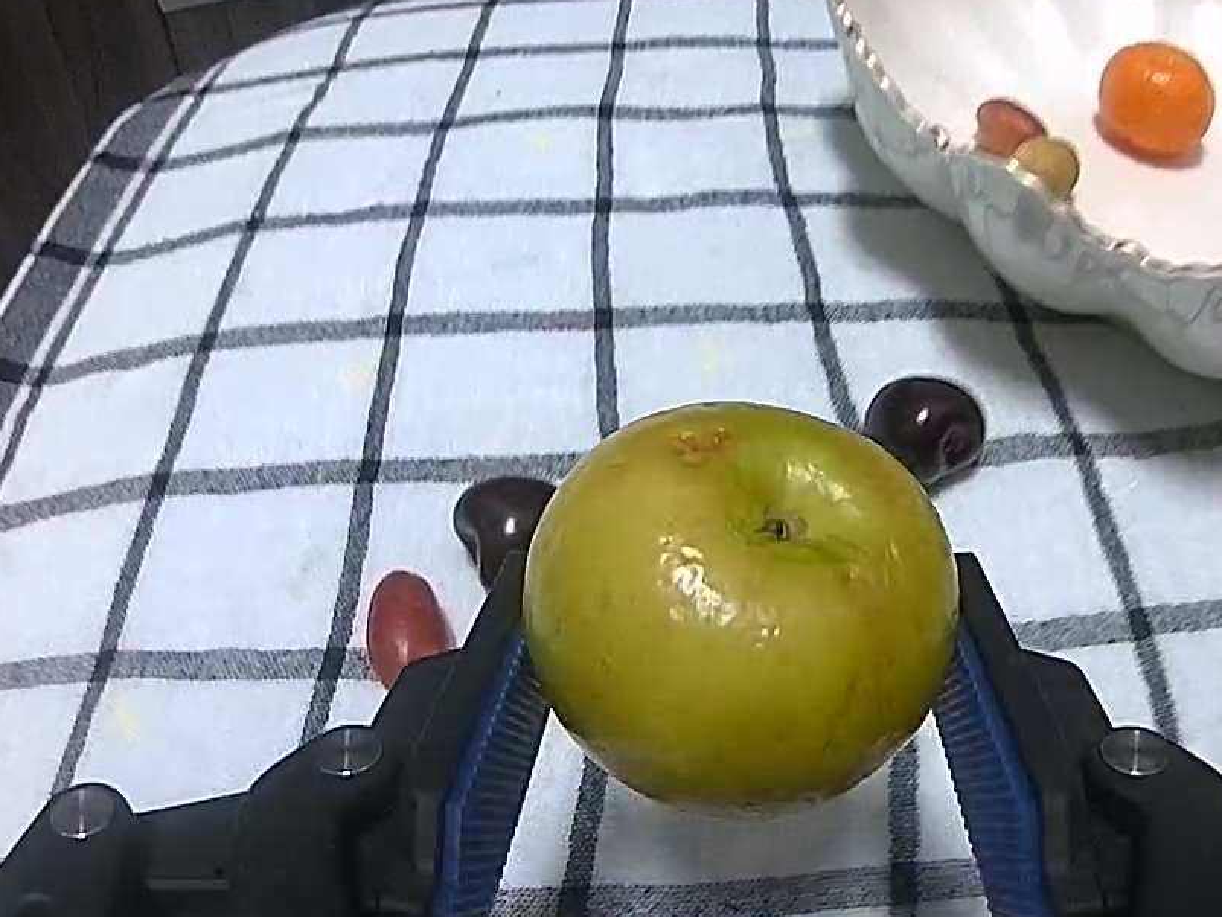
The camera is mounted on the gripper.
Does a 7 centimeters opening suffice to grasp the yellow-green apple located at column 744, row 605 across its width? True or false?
true
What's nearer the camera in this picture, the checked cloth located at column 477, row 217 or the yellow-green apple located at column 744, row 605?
Should be the yellow-green apple.
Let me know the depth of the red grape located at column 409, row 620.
Somewhere near 18.0 centimeters.
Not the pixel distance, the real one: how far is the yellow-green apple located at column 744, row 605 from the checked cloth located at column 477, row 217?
approx 23.7 centimeters
